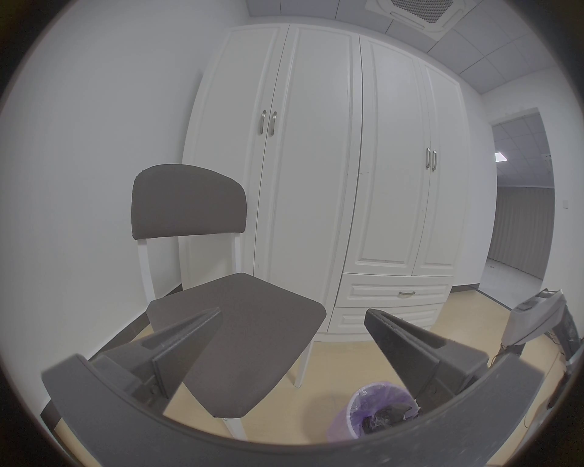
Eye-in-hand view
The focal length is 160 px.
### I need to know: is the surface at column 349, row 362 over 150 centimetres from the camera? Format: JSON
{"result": false}

